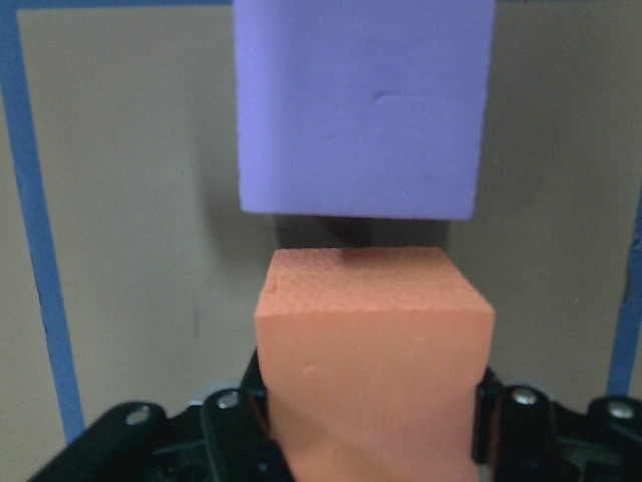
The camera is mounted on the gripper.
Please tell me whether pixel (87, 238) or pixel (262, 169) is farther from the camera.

pixel (87, 238)

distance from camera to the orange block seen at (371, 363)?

12.0 cm

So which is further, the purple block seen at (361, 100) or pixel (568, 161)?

pixel (568, 161)

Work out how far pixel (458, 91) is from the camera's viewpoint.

11.0 cm

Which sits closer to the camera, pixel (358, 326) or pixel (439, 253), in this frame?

pixel (358, 326)

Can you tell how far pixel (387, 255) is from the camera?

15.7 cm

